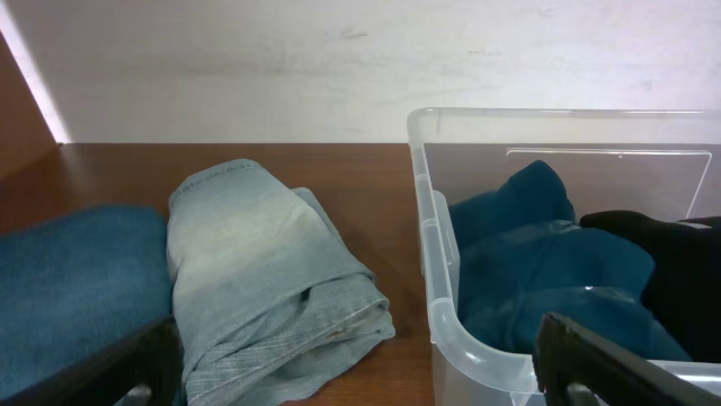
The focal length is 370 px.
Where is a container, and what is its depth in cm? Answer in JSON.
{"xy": [632, 161], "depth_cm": 35.6}
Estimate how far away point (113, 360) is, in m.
0.070
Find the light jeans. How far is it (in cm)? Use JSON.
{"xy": [282, 305], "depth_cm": 26.0}
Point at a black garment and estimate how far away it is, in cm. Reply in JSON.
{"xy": [684, 289], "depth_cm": 23.6}
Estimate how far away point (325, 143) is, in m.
0.624
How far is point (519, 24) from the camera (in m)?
0.522
